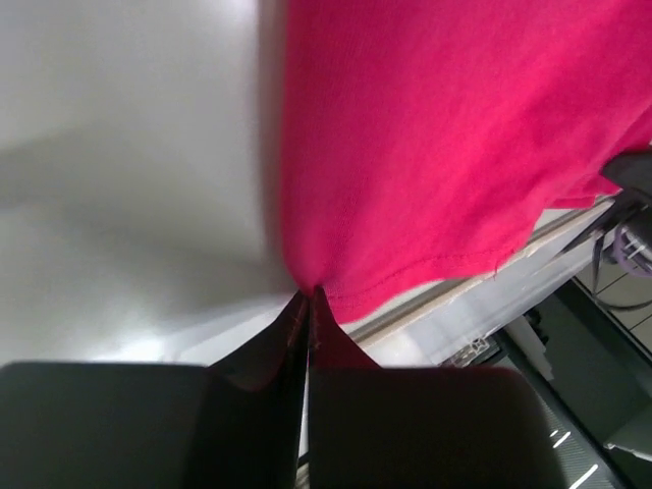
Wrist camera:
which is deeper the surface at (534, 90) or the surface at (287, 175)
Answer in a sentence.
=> Ranking the surface at (534, 90) and the surface at (287, 175) by depth, the farther comes out as the surface at (534, 90).
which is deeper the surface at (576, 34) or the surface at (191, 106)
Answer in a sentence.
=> Ranking the surface at (576, 34) and the surface at (191, 106) by depth, the farther comes out as the surface at (576, 34).
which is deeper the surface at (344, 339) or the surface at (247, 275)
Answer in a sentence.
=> Ranking the surface at (344, 339) and the surface at (247, 275) by depth, the farther comes out as the surface at (247, 275).
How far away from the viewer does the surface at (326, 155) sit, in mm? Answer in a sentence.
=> The surface at (326, 155) sits 97 millimetres from the camera.
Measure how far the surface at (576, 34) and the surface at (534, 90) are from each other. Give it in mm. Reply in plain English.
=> Straight-line distance, the surface at (576, 34) to the surface at (534, 90): 17 millimetres.
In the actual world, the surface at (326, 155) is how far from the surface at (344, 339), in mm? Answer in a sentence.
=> Measured point to point, the surface at (326, 155) and the surface at (344, 339) are 44 millimetres apart.
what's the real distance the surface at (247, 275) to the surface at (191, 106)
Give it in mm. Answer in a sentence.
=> The segment joining the surface at (247, 275) and the surface at (191, 106) has a length of 65 millimetres.
